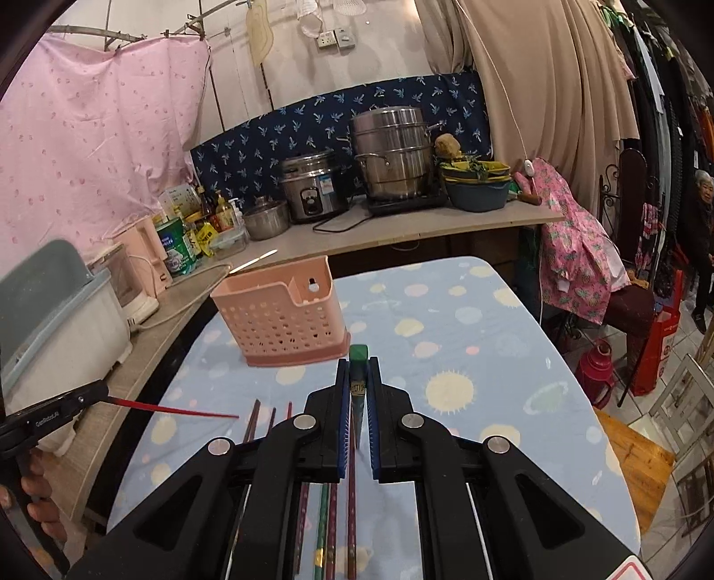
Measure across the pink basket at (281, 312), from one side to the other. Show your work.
Real size ~ 15.9 cm
Opposite edges: (269, 267), (291, 365)
Size in pixels = sqrt((291 - 269)**2 + (365 - 267)**2) = 100 px
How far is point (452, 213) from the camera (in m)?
0.82
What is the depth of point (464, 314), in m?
0.44
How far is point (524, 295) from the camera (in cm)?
96.7
